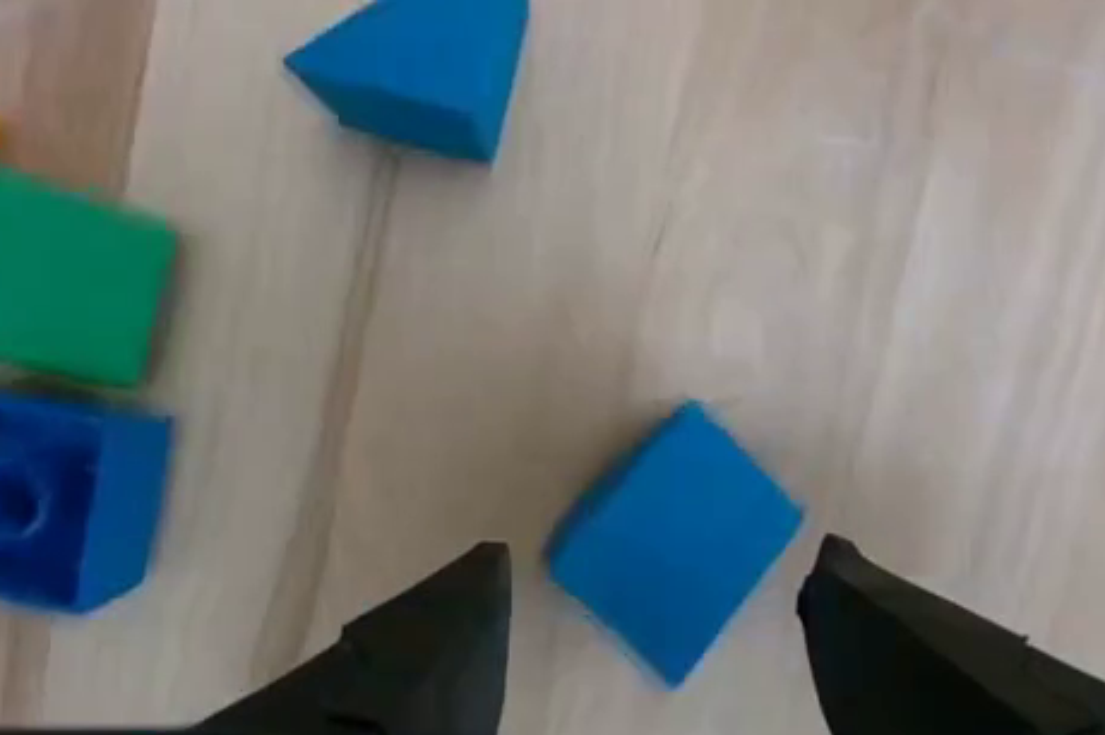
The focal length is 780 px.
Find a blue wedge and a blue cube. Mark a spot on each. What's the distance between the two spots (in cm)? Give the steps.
Blue wedge: at (423, 75), depth ~ 11.6 cm
Blue cube: at (673, 541), depth ~ 13.0 cm
Offset across the image ~ 8.1 cm
Depth offset = 13.0 - 11.6 = 1.4 cm
Straight-line distance = sqrt(offset across the image**2 + depth offset**2) = sqrt(8.1**2 + 1.4**2) = 8.2 cm
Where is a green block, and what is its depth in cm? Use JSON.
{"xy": [1, 260], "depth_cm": 11.8}
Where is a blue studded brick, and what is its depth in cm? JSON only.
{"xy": [25, 491], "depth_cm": 12.6}
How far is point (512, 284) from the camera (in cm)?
14.4
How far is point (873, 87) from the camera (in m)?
0.144
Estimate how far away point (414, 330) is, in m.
0.144
